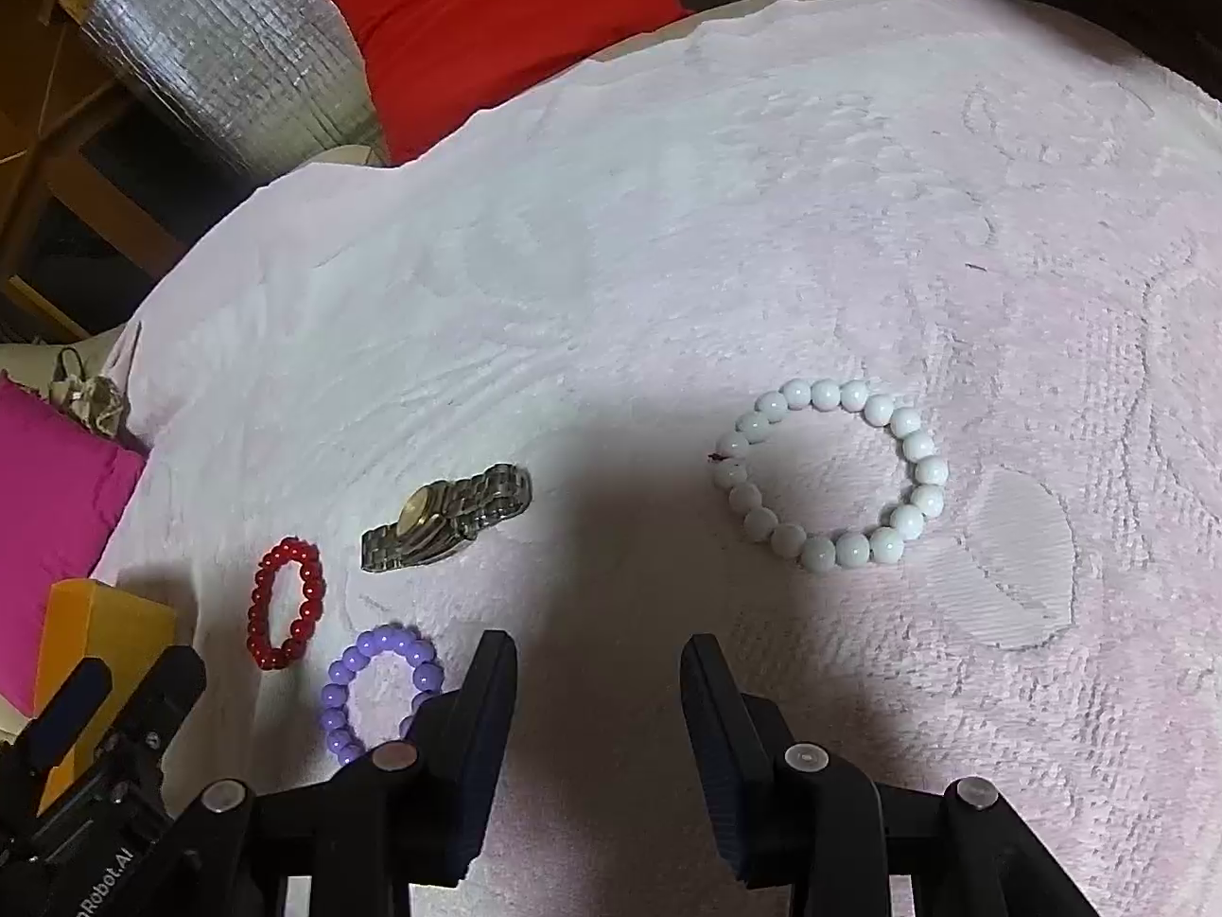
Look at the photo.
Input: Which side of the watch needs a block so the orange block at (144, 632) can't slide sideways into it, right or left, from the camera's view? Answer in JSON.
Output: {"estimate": "left"}
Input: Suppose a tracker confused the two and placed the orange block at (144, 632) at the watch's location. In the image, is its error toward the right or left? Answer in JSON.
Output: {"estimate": "right"}
